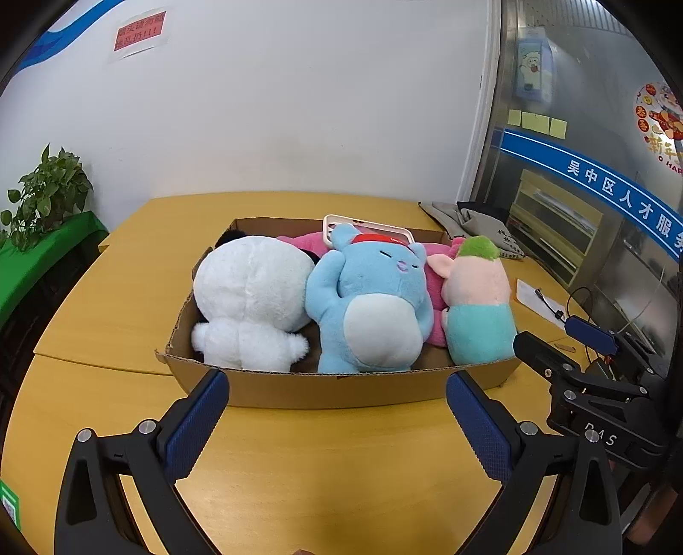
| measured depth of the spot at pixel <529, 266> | 72.1 cm |
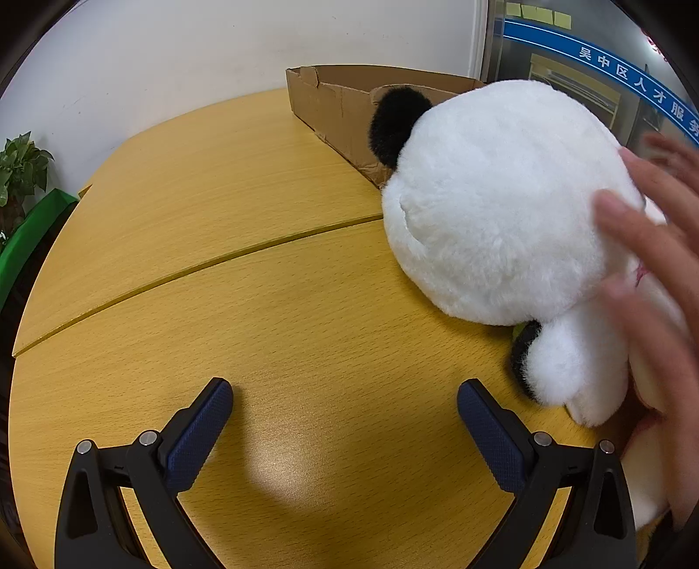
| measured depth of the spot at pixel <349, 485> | 8.7 cm |
